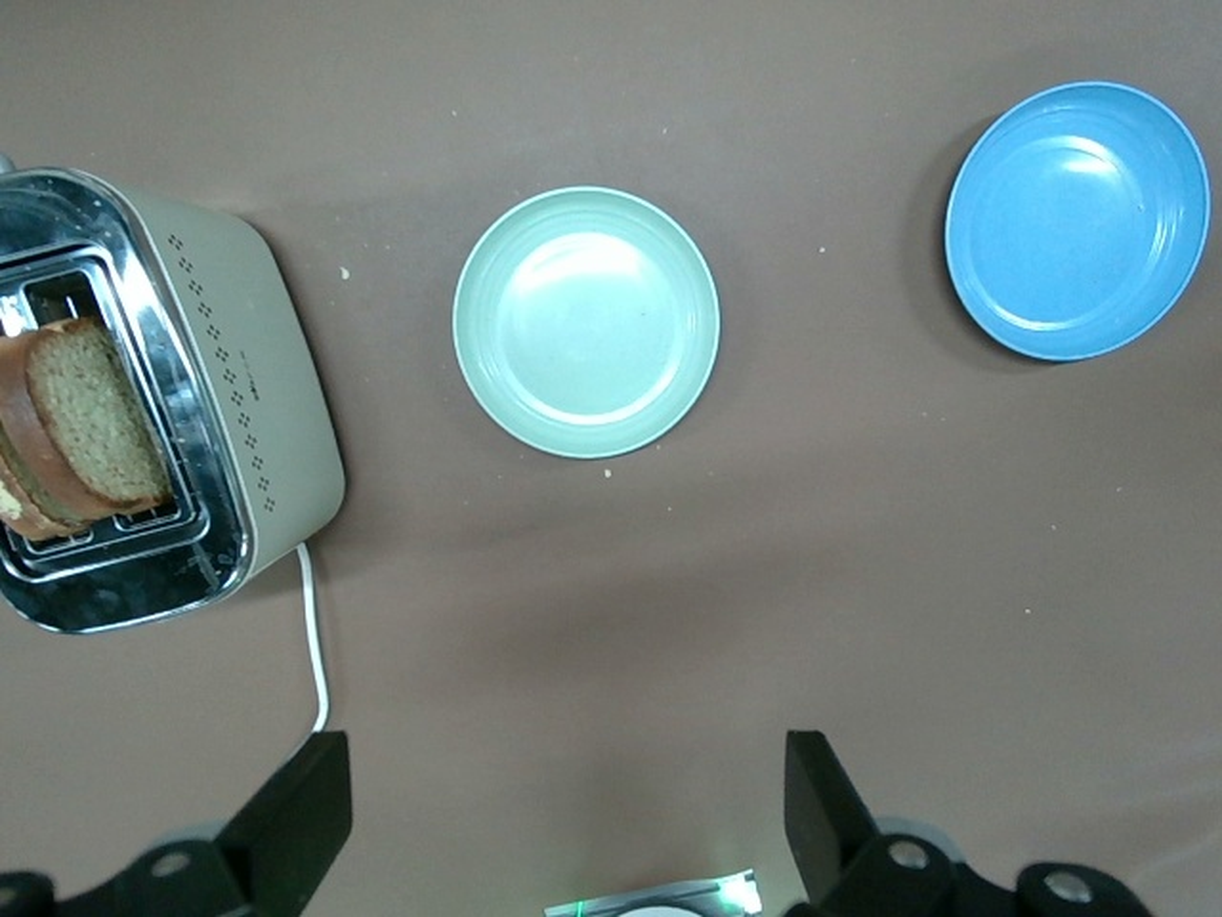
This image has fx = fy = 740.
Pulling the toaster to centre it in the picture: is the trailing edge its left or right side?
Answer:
left
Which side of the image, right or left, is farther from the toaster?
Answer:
right
